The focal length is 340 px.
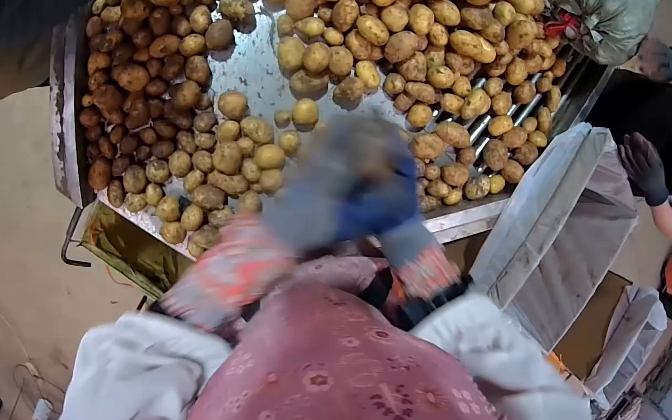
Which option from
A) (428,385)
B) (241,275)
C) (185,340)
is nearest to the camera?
(428,385)

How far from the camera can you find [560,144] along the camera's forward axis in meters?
0.564

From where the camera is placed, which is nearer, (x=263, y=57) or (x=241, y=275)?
(x=241, y=275)

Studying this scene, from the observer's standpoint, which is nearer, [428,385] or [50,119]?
[428,385]

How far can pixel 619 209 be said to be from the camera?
25.96 inches

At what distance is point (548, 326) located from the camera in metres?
0.685

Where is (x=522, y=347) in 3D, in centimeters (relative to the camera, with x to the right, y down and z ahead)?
(20.6, 14.1, 30.6)

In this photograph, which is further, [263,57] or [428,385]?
[263,57]

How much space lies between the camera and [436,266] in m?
0.389

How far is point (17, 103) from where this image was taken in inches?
34.73

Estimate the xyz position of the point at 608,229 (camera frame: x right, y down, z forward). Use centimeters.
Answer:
(69.8, 2.6, 66.2)

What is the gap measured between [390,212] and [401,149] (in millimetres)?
73

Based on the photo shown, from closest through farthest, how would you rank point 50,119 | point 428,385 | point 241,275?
1. point 428,385
2. point 241,275
3. point 50,119

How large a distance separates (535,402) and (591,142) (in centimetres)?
55.6

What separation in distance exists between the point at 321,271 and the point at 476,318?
0.709ft

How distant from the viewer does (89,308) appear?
1.188 metres

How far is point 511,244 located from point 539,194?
0.112 m

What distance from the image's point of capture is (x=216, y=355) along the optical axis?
0.288 meters

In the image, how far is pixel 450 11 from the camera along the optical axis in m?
0.430

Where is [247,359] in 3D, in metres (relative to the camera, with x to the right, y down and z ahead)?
(-0.066, 0.112, 0.233)

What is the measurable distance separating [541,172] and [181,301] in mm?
623

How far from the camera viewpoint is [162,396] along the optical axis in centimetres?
21.1

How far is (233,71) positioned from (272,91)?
0.068 meters
